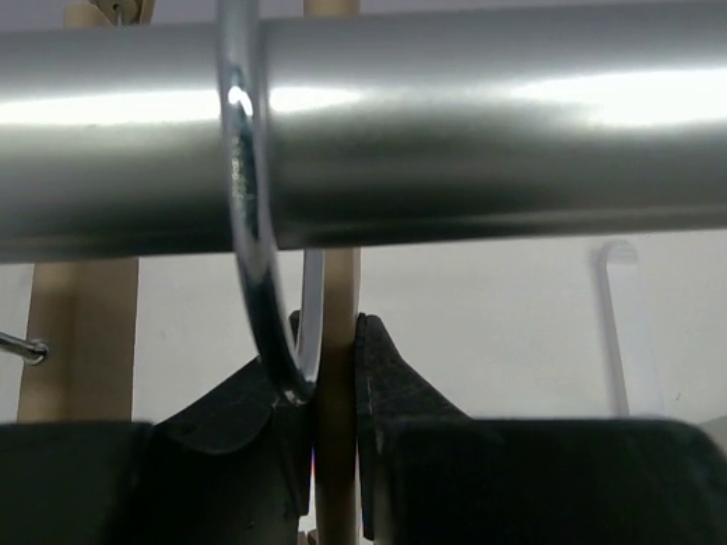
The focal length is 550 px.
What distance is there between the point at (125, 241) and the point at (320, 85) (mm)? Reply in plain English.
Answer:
The Euclidean distance from the point at (125, 241) to the point at (320, 85) measures 33 mm.
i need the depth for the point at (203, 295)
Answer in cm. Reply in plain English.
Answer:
In this image, the depth of the point at (203, 295) is roughly 52.2 cm.
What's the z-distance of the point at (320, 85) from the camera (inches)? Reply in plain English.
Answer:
The distance from the camera to the point at (320, 85) is 2.6 in.
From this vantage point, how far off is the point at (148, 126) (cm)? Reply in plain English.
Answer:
The depth of the point at (148, 126) is 6.5 cm.
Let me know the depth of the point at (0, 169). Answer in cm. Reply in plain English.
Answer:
Looking through the camera, the point at (0, 169) is about 6.5 cm away.
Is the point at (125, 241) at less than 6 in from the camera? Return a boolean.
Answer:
True
